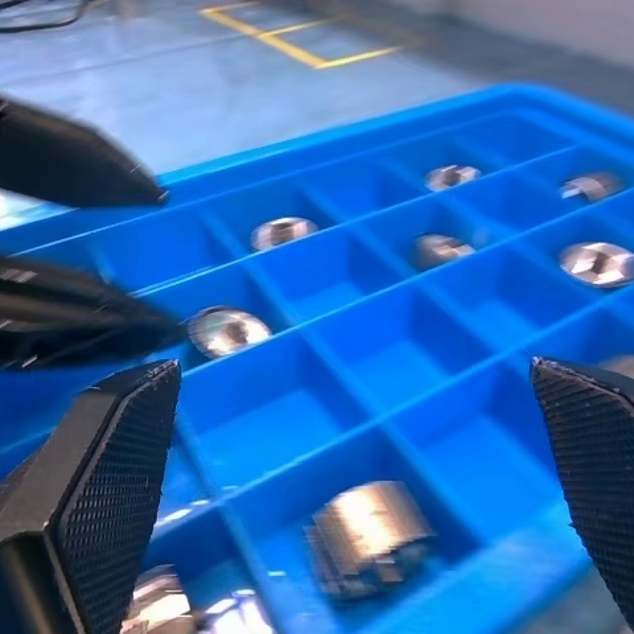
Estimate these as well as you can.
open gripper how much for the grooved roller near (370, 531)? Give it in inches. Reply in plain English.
About 1.4 inches, judging by the image.

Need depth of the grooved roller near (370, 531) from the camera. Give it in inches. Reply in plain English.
The grooved roller near (370, 531) sits about 5.8 inches away.

